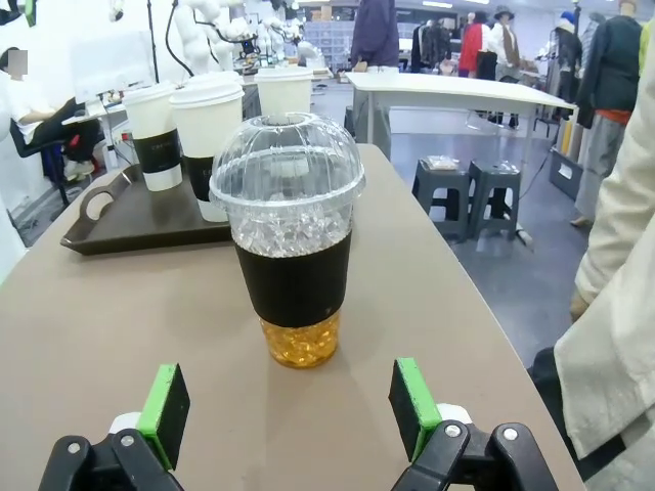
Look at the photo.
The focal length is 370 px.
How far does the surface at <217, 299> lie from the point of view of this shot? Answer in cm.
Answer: Maybe 34.6 cm.
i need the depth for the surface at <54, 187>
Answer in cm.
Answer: Maybe 298.4 cm.
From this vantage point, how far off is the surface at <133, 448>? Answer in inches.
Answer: Around 3.0 in.
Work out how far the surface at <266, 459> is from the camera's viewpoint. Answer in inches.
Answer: I'd estimate 8.2 in.
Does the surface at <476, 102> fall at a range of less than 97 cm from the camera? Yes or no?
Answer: no
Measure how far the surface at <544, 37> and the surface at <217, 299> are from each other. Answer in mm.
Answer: Somewhere around 6231 mm.
